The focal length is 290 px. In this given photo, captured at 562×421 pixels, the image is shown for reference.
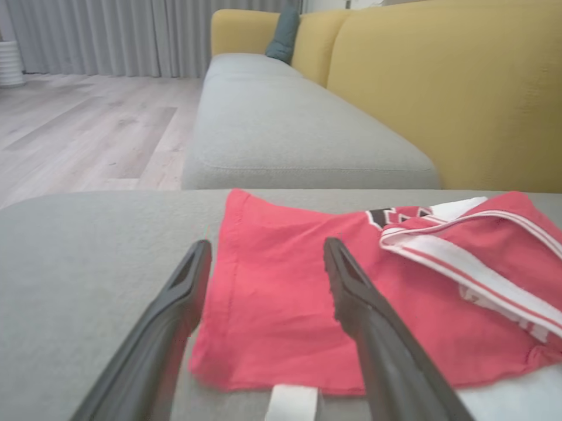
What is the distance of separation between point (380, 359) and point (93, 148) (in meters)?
1.655

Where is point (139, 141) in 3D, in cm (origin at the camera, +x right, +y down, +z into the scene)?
(-75.3, -36.8, 149.8)

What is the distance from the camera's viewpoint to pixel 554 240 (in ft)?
0.706

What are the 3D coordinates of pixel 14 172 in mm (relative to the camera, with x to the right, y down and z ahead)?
(-1093, -158, 1094)

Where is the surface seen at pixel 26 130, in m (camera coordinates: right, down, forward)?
(-1.440, -0.460, 1.518)

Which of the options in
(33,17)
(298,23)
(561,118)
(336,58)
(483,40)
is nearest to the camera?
(561,118)

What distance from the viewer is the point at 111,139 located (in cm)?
148.9

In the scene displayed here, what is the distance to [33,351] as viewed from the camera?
16.9cm

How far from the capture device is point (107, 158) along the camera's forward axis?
4.210 ft

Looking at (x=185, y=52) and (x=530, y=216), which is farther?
(x=185, y=52)

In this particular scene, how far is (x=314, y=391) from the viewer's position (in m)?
0.158

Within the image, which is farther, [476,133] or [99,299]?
[476,133]

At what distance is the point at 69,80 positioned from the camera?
2738mm

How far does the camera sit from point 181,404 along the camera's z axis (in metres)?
0.150

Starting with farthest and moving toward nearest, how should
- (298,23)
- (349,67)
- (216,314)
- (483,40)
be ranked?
(298,23) → (349,67) → (483,40) → (216,314)

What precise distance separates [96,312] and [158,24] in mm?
3626

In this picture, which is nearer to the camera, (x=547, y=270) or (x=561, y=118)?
(x=547, y=270)

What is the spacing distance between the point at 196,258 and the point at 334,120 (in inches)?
28.44

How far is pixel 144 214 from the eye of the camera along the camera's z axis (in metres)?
0.316

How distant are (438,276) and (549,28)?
21.96 inches

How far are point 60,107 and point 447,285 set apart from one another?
2.524 meters

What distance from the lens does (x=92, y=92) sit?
2368 mm

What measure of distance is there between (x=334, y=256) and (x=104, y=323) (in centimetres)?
18.3
